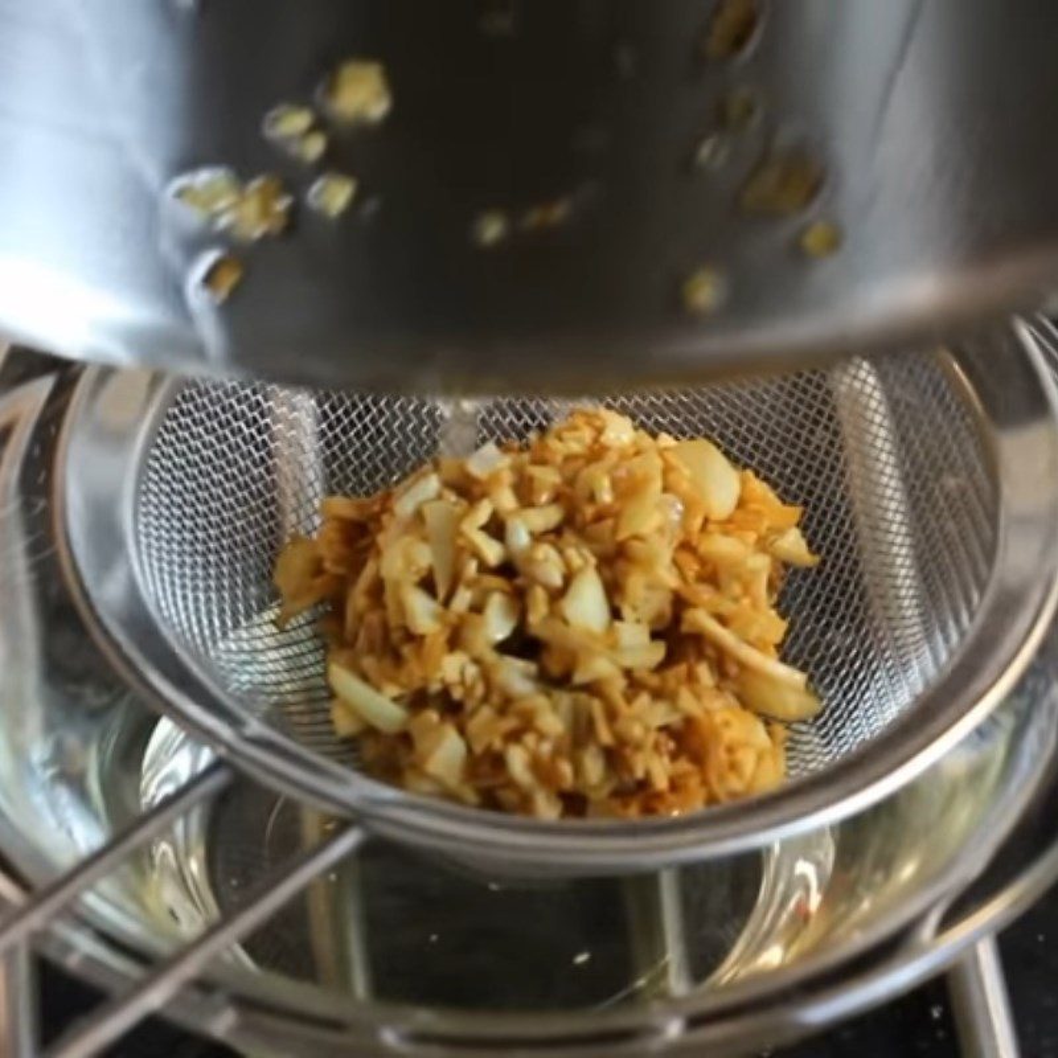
At full length, the strainer mesh measures close to 14.5 cm.
